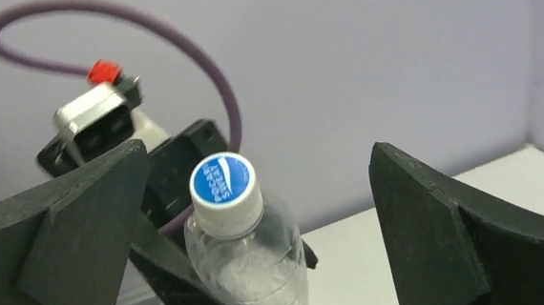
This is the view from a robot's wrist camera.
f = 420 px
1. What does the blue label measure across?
approximately 1.0 inches
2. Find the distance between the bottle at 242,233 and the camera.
approximately 7.6 inches
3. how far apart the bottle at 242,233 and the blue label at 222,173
approximately 1.3 inches
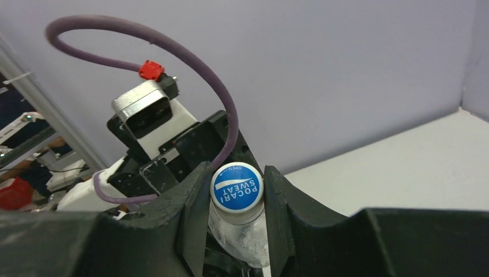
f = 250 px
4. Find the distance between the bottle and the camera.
approximately 4.9 inches
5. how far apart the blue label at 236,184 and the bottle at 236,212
approximately 0.5 inches
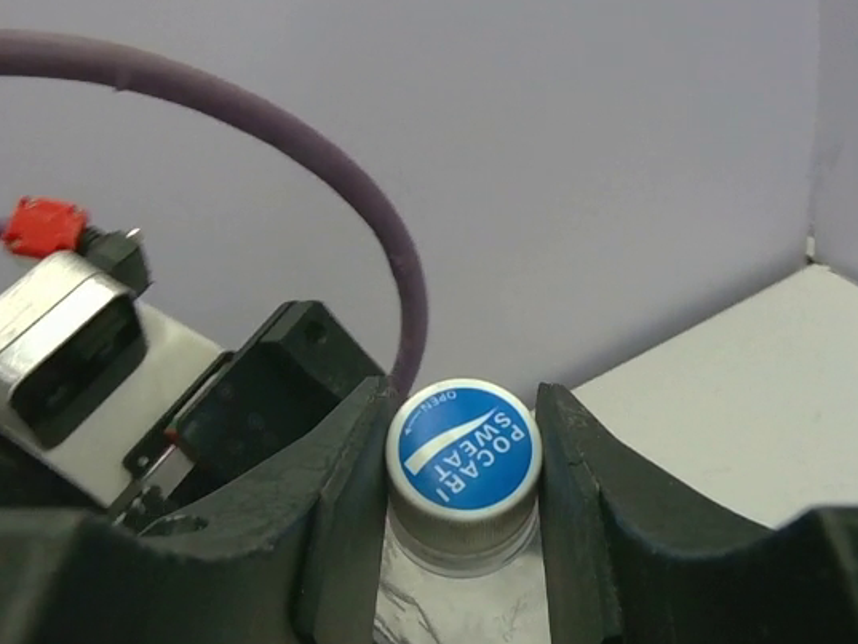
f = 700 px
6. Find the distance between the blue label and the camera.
approximately 5.0 inches
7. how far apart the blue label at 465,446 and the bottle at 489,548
approximately 0.8 inches
